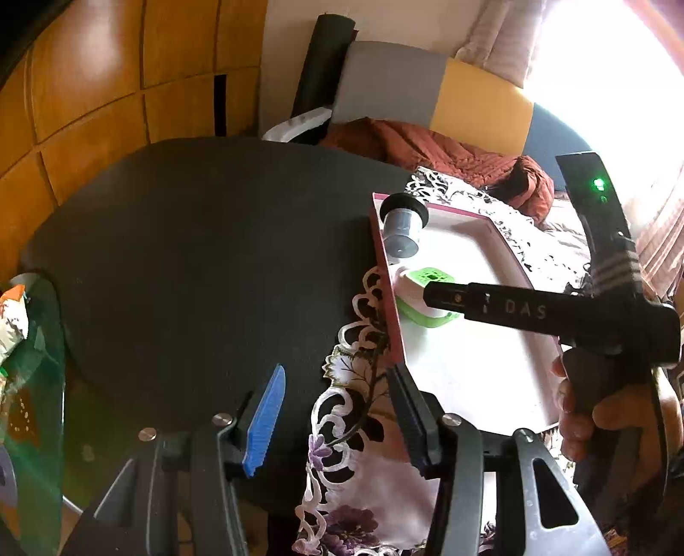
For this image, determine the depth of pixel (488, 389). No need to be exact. It's 8 in away.
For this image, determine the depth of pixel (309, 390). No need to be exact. It's 7 in away.
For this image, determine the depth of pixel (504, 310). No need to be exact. It's 4 in away.
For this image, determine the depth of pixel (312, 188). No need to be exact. It's 15 in away.
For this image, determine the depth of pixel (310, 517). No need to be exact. It's 5 in away.
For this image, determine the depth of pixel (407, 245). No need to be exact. It's 10 in away.
